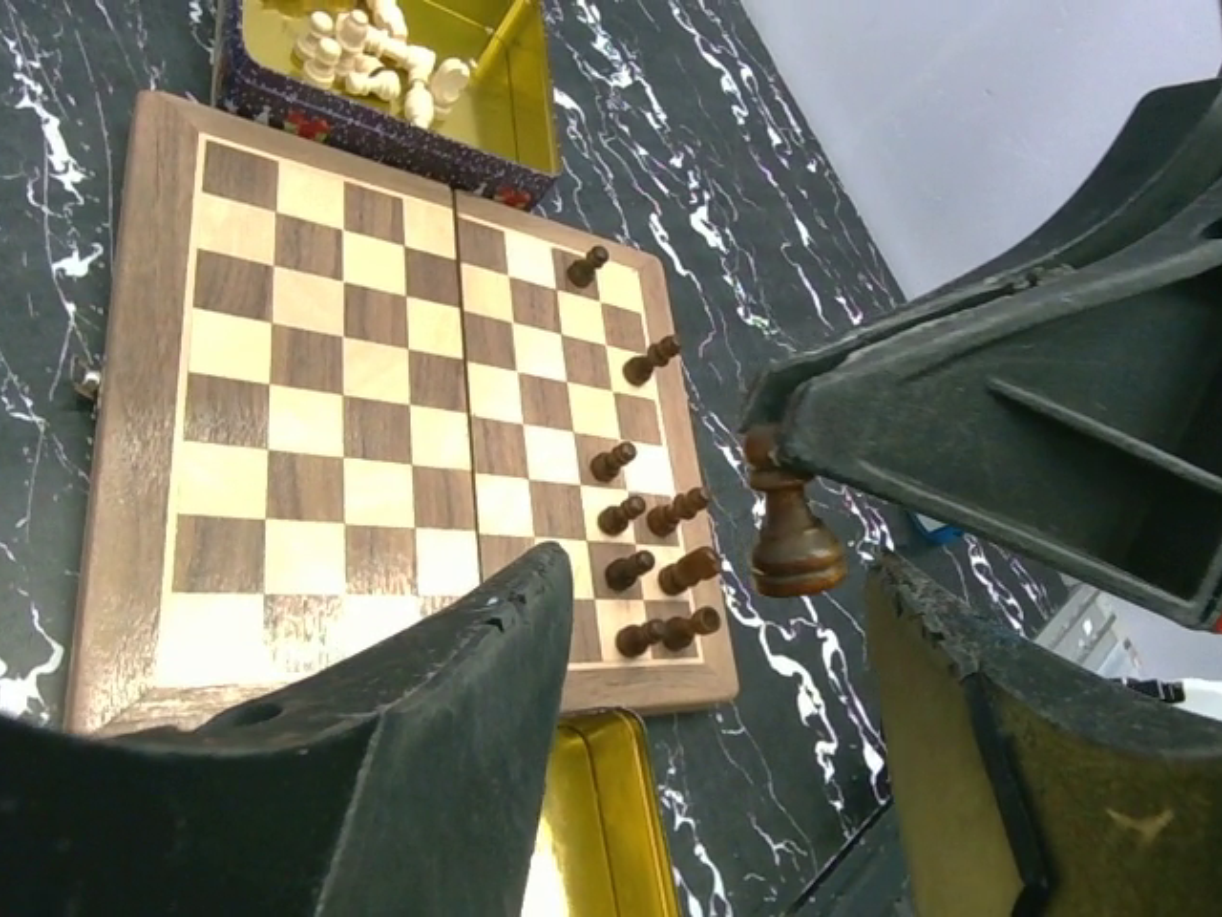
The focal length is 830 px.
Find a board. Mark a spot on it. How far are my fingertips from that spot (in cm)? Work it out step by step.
Where the fingertips would meet: pixel (714, 565), depth ~ 14.9 cm
Board: pixel (369, 396), depth ~ 37.3 cm
Forward = object depth - fingertip depth = 37.3 - 14.9 = 22.4 cm
Right of the fingertips ~ -16.0 cm
Down from the fingertips ~ -4.9 cm
Distance = sqrt(forward**2 + right**2 + down**2) = sqrt(22.4**2 + (-16.0)**2 + (-4.9)**2) = 28.0 cm
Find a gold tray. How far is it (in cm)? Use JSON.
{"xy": [598, 868], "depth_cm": 37.3}
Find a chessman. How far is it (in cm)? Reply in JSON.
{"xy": [358, 56], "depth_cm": 45.8}
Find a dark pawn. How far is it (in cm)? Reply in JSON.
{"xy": [615, 516], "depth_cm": 42.3}
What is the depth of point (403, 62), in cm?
48.2
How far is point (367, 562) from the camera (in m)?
0.34
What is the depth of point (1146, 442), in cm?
14.6
